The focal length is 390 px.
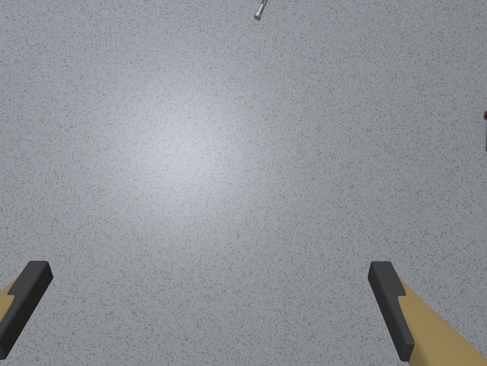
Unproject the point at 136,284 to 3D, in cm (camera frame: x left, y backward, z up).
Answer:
(9.4, -34.0, -8.9)

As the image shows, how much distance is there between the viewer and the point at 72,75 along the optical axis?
0.378m

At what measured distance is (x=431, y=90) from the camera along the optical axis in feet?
1.271

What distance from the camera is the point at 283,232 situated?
13.92 inches

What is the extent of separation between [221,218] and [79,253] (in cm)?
13.0

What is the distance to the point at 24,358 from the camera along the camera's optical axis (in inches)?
12.76

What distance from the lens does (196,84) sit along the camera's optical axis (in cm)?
38.0

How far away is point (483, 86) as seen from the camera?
0.390 meters

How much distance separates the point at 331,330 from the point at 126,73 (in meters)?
0.303

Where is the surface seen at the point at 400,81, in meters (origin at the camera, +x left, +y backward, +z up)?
(-0.154, -0.388, 0.099)

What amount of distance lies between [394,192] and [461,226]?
67 mm

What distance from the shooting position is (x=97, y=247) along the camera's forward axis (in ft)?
1.131

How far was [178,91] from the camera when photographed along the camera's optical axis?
378mm

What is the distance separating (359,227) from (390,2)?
0.773ft

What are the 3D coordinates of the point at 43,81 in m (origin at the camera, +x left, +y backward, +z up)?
(0.194, -0.375, 0.098)

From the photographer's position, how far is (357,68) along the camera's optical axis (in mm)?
390
